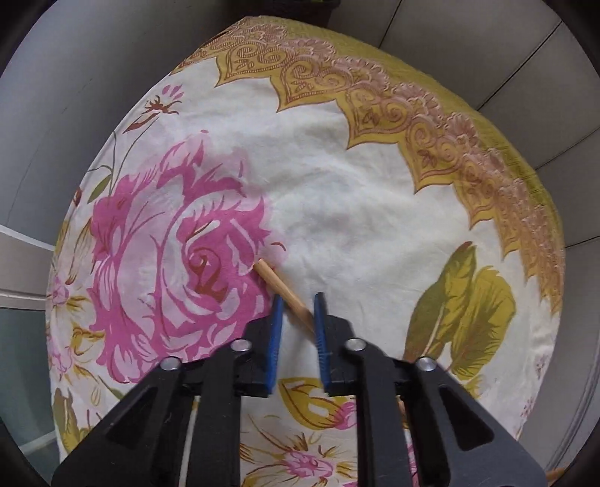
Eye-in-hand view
Input: For the wooden chopstick at (279, 287) and pixel (422, 188), whose distance to the camera is larger? Answer in a sentence.
Output: Of the wooden chopstick at (279, 287) and pixel (422, 188), the camera is farther from pixel (422, 188).
Input: For the floral cloth at (356, 210) and pixel (416, 85), whose distance to the camera is larger? Answer in a sentence.
Output: Of the floral cloth at (356, 210) and pixel (416, 85), the camera is farther from pixel (416, 85).
Input: For pixel (270, 211) and pixel (491, 211), whose distance to the camera is larger? Answer in a sentence.
Output: Of pixel (270, 211) and pixel (491, 211), the camera is farther from pixel (491, 211).
Input: For pixel (306, 148) and pixel (238, 355), whose distance to the camera is larger? Answer in a sentence.
Output: Of pixel (306, 148) and pixel (238, 355), the camera is farther from pixel (306, 148).
Input: Depth reading at pixel (483, 348)? Roughly is fine. Answer in a sentence.
Output: As far as I can tell, pixel (483, 348) is 145 millimetres from the camera.
Input: How much is the distance from the floral cloth at (356, 210) to pixel (491, 211)? Roughly is fine. Answer in a sentence.
Output: Taking depth into account, the floral cloth at (356, 210) and pixel (491, 211) are 153 millimetres apart.
